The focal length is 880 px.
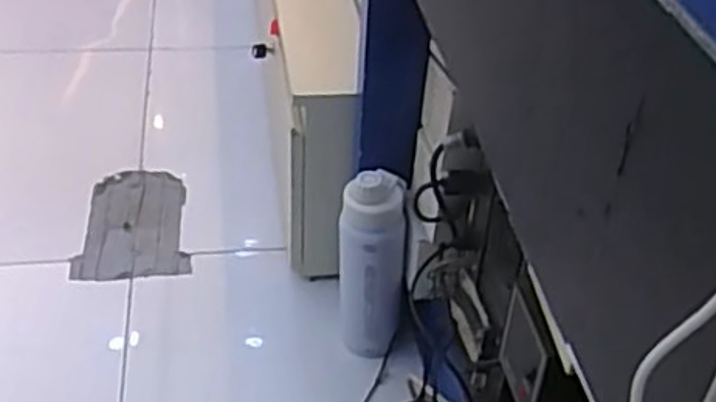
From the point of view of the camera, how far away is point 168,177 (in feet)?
4.78

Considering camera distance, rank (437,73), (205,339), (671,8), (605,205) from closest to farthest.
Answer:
(671,8), (605,205), (437,73), (205,339)

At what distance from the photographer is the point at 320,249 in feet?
4.06

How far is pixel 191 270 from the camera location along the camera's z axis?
1265 millimetres

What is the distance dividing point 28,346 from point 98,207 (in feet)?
0.78

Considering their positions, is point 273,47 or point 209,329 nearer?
point 209,329

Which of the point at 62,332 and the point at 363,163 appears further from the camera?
the point at 62,332

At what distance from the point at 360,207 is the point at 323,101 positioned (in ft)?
0.49

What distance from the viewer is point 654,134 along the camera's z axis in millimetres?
323

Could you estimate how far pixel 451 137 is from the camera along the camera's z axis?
0.85 m

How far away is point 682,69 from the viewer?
0.31 metres

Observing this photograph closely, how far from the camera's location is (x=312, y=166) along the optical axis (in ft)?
3.76

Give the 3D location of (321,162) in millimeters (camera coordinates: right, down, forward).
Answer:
(-47, -50, 1141)

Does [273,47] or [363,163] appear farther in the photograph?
[273,47]

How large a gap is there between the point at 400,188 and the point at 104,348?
53.2 cm

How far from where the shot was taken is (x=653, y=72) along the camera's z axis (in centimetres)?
33.0

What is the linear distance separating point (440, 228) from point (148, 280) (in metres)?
0.49

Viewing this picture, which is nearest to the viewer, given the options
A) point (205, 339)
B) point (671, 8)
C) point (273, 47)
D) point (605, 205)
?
point (671, 8)

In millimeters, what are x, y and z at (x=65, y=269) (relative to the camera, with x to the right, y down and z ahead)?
(-414, 97, 1248)

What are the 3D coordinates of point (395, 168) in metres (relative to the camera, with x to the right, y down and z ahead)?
(0.046, -0.039, 1.060)

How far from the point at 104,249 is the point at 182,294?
14.3cm

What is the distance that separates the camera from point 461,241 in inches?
38.17

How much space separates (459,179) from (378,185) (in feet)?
0.43
